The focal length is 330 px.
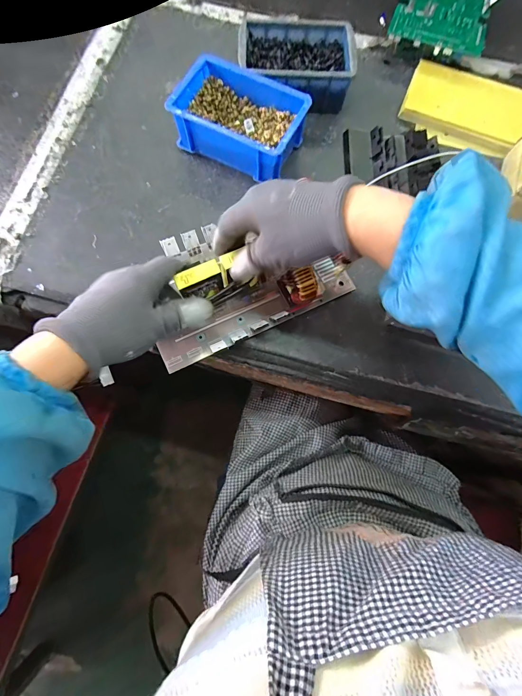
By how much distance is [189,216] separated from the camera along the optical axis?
40.6cm

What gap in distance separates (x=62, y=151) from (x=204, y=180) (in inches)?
7.49

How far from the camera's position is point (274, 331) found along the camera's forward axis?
359 mm

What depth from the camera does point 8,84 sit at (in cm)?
46.0

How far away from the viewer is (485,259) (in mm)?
188

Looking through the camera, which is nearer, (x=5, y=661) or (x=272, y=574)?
(x=272, y=574)

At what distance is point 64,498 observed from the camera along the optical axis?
810 millimetres

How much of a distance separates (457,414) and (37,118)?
65.2 cm

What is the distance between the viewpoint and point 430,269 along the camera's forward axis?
0.199 m

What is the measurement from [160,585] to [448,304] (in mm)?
1192

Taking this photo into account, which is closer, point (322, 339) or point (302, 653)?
point (302, 653)

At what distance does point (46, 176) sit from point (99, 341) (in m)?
0.322

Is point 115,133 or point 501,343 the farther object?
point 115,133

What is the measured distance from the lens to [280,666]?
6.21 inches

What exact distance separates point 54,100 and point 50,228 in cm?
21.3

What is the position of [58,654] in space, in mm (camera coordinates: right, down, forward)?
(-570, 864, 924)

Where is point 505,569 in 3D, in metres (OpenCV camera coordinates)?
(0.166, 0.151, 0.223)

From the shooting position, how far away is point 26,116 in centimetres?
44.8

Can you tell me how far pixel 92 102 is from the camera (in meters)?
0.455

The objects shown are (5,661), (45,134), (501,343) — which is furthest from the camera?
(5,661)

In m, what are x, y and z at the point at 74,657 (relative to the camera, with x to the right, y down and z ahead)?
(-0.540, 0.895, 0.949)

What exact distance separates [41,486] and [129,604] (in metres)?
1.059

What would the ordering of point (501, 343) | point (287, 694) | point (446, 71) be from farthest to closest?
point (446, 71) → point (501, 343) → point (287, 694)
